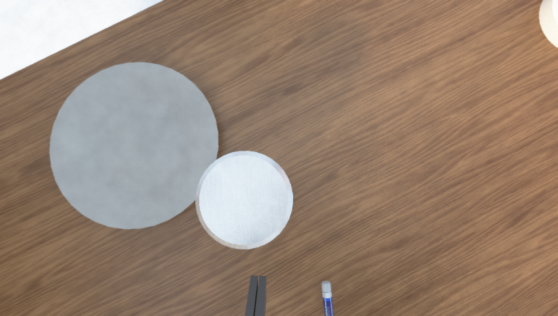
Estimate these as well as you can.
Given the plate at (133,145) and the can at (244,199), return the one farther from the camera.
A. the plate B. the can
A. the plate
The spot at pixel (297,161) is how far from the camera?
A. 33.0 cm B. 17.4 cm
A. 33.0 cm
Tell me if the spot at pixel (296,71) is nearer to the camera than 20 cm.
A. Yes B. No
B. No
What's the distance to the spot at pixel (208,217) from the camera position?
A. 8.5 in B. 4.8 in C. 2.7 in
A. 8.5 in
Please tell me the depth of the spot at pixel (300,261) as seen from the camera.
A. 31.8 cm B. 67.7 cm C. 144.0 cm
A. 31.8 cm
